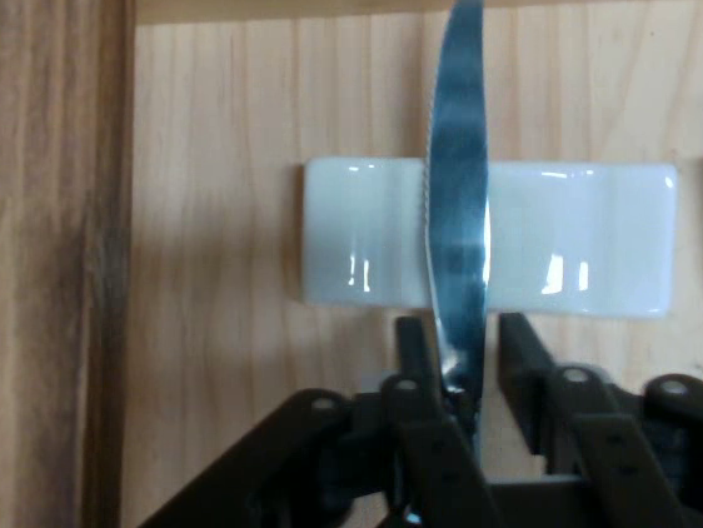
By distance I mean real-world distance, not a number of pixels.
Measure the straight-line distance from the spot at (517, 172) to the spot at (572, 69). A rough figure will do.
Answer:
around 46 mm
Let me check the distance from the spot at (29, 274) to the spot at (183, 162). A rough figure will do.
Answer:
around 117 mm
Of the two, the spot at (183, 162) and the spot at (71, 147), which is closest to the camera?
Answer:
the spot at (71, 147)
